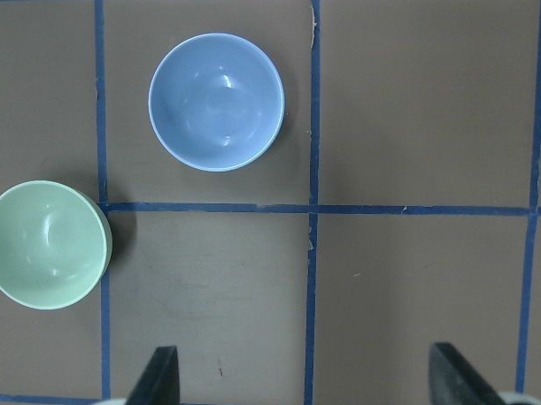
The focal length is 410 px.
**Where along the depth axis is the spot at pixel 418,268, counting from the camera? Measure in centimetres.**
around 46.5 cm

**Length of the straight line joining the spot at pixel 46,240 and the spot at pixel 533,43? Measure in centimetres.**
around 58.9 cm

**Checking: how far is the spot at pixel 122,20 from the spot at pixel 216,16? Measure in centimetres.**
around 10.7 cm

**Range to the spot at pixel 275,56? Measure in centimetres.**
around 46.0 cm

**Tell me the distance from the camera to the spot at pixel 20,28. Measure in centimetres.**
around 47.1 cm

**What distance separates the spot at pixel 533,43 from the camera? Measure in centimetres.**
around 44.7 cm

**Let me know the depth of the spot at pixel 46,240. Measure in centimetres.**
around 47.6 cm

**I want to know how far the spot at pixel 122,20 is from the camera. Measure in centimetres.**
around 46.5 cm

